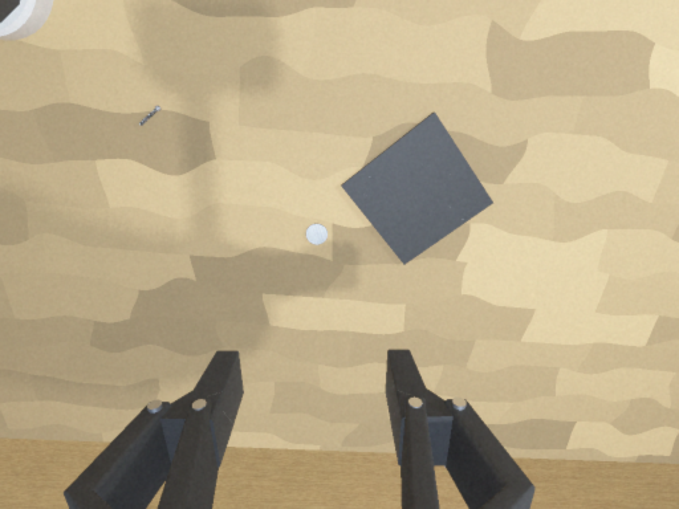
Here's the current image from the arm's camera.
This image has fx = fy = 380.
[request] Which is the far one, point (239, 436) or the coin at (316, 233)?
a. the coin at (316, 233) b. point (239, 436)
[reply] b
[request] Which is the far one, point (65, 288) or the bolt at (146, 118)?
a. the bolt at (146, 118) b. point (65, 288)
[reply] b
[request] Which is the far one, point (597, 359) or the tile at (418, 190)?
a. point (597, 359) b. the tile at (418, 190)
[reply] a
